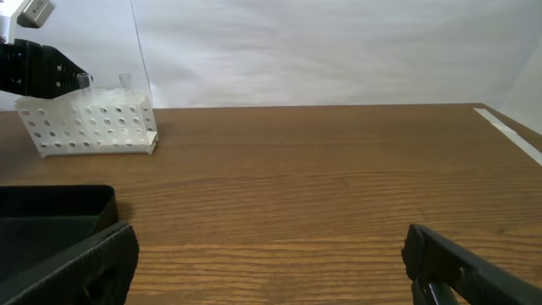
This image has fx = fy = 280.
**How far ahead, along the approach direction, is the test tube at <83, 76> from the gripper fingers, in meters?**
0.336 meters

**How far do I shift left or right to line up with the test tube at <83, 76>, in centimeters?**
Left by 28.2 centimeters

